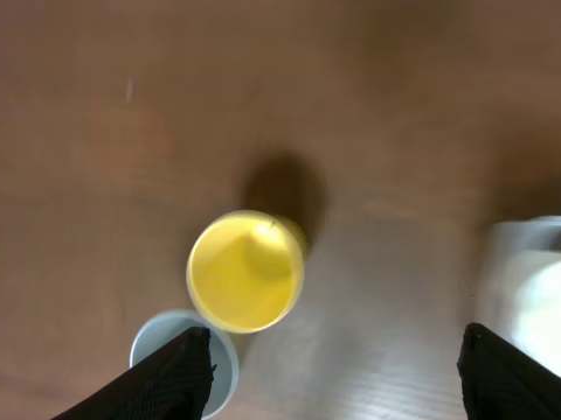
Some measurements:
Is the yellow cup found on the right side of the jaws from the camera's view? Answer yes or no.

No

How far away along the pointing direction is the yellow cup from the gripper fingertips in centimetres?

19cm

